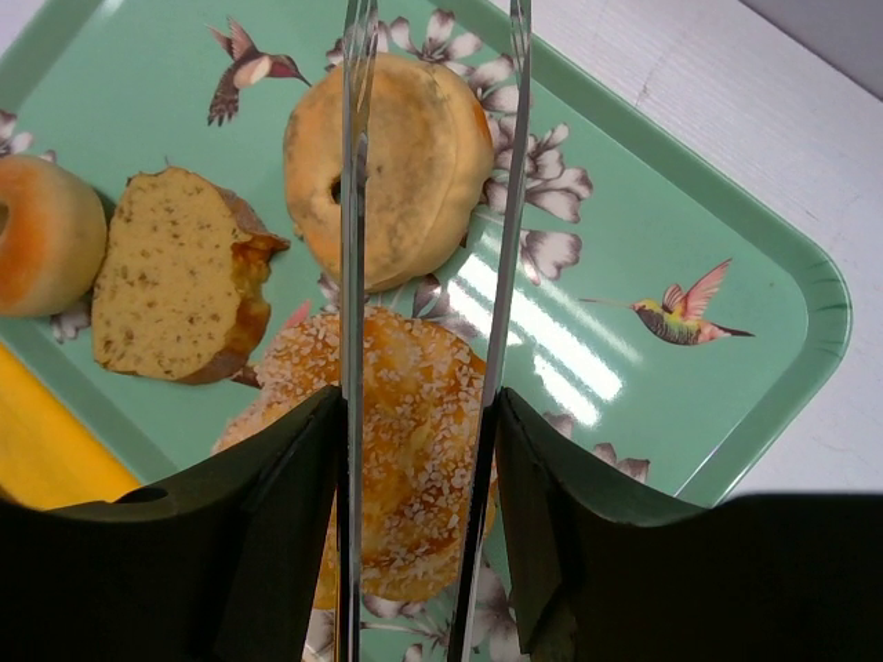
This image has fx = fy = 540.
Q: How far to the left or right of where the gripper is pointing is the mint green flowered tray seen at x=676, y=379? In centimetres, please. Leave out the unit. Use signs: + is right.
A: 12.2
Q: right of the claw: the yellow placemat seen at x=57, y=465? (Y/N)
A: N
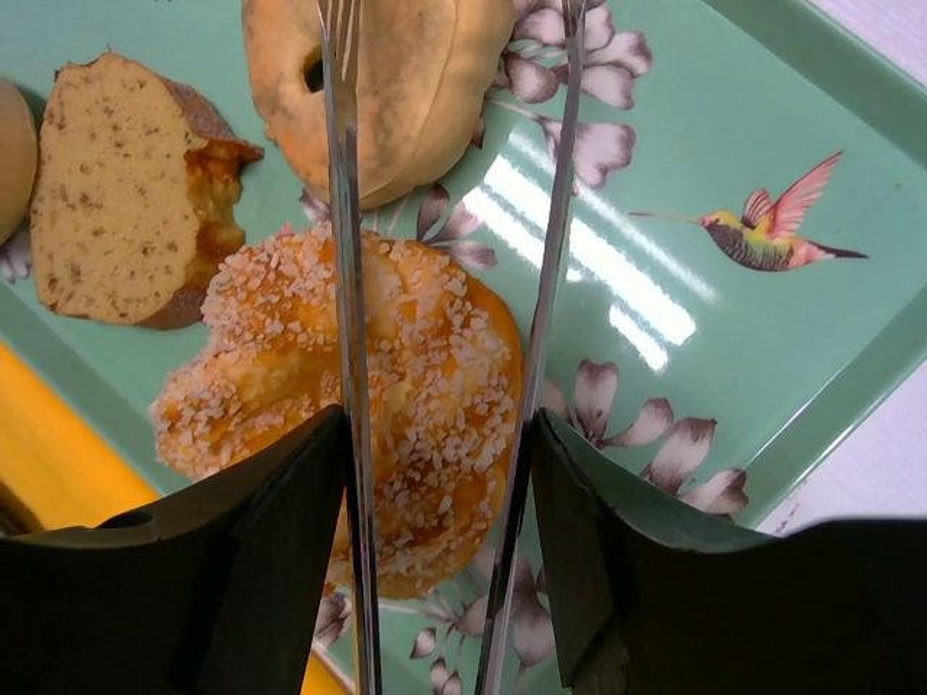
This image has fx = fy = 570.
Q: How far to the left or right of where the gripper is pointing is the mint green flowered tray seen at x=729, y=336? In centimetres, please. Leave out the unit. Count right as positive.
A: 10.7
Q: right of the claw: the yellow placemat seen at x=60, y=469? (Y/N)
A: N
